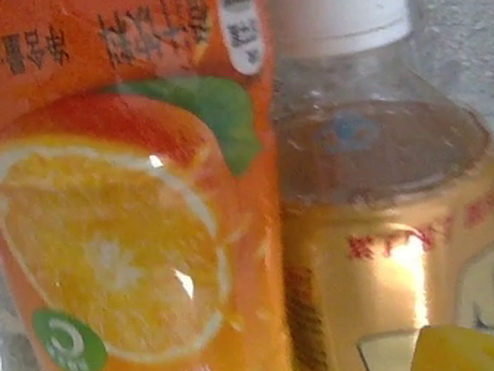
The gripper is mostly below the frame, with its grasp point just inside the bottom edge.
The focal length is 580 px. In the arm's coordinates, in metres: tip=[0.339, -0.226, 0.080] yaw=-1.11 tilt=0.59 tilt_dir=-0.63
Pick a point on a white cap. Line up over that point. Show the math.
White cap: pixel (345, 9)
Going straight down, the gripper lands at: (158, 341)
Error right in the image ≈ 0.053 m
Error up in the image ≈ 0.056 m
Image right, in the arm's axes = (cos(yaw), sin(yaw)) = (cos(-1.11), sin(-1.11)) = (0.445, -0.896)
Image up, in the arm's axes = (-sin(yaw), cos(yaw)) = (0.896, 0.445)
Move = error right × image right + error up × image up = 0.053 × (0.445, -0.896) + 0.056 × (0.896, 0.445) = (0.074, -0.023) m
Target = tip + move = (0.339, -0.226) + (0.074, -0.023) = (0.413, -0.249) m
Length of the move = √(0.074² + (-0.023)²) = 0.077 m
Lined up before the move (within 0.02 m)? 0.077 ≥ 0.02, so no
